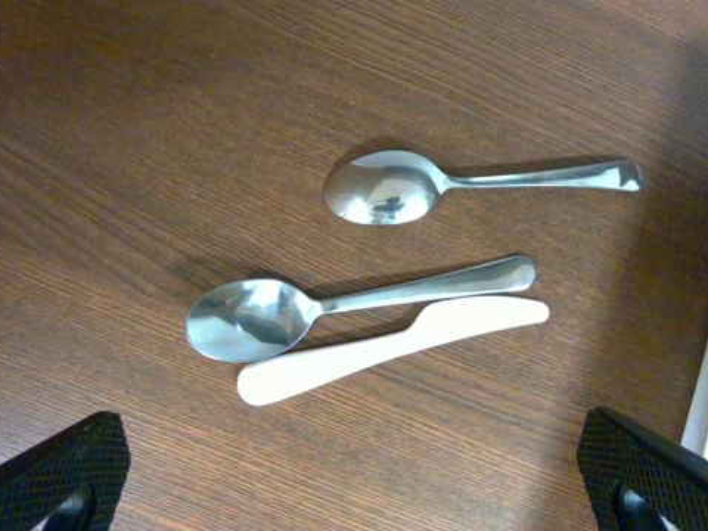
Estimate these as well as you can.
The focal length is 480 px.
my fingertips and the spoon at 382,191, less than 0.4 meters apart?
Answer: yes
